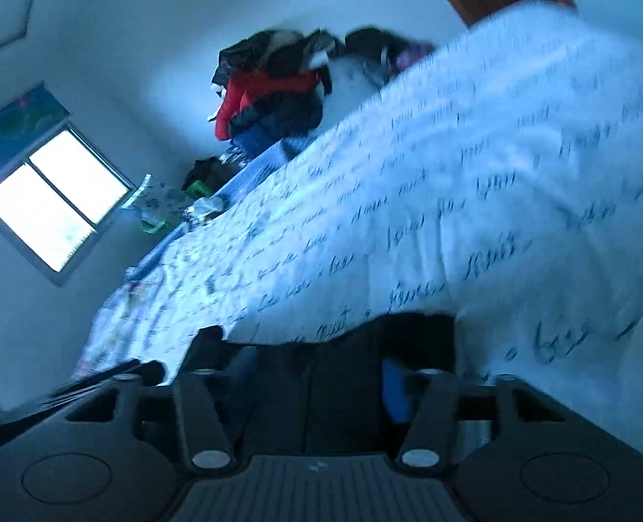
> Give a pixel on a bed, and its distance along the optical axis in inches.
(x=464, y=167), 10.6 inches
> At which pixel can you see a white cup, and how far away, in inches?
I can't spot any white cup.
